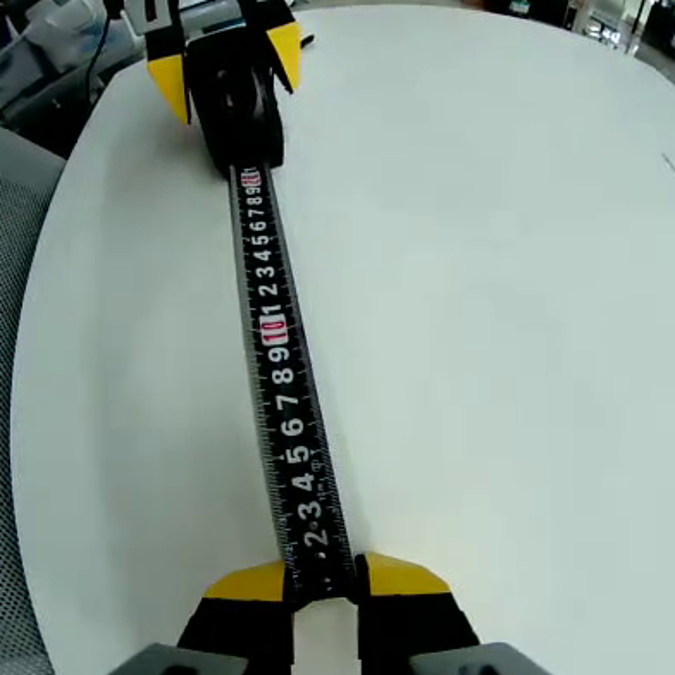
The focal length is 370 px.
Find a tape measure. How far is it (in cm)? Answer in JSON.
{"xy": [303, 498], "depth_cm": 11.8}
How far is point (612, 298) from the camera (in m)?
0.149
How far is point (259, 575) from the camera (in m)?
0.091
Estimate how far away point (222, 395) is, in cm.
14.8
